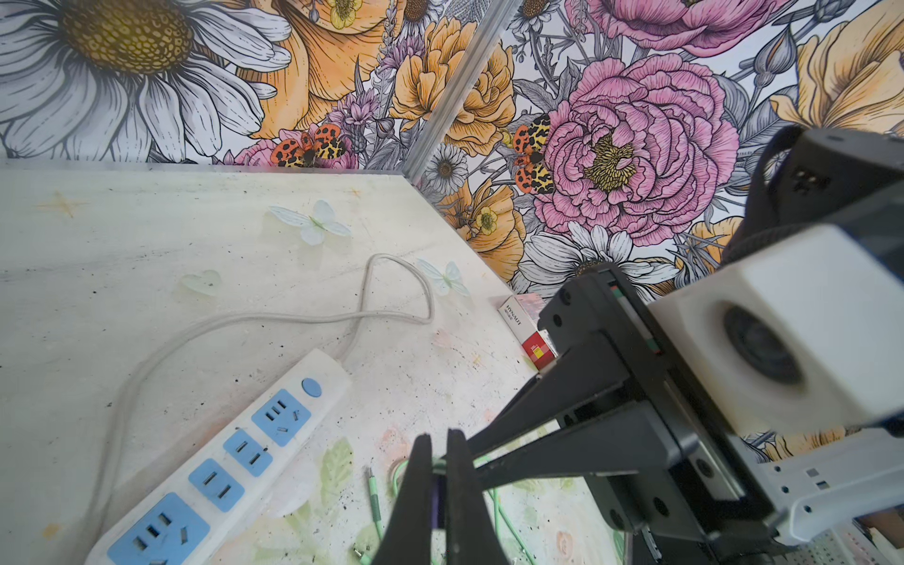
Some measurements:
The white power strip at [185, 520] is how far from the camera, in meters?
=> The estimated depth of the white power strip at [185, 520] from the camera is 0.193 metres.
